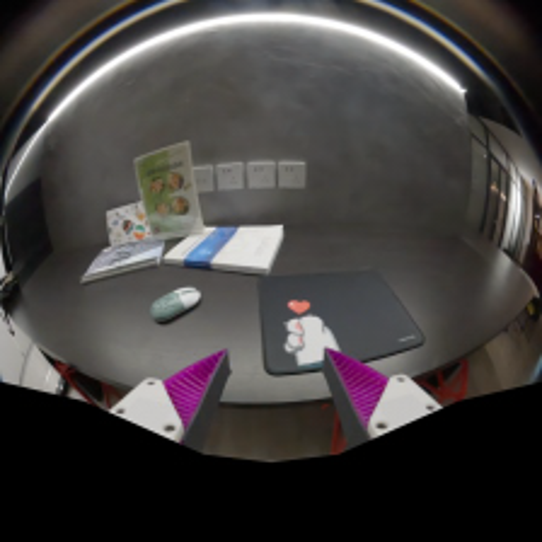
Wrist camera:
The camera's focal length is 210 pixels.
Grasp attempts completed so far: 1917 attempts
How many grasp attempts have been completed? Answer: 1917 attempts
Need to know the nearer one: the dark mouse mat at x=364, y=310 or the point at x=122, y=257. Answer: The dark mouse mat
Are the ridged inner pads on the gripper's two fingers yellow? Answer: No, the ridged pads on the gripper's fingers are purple.
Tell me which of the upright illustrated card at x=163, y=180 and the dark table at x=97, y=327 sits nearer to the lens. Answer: The dark table
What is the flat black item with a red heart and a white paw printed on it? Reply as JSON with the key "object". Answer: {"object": "mouse pad"}
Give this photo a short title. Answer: Robot gripper facing a tidy desk
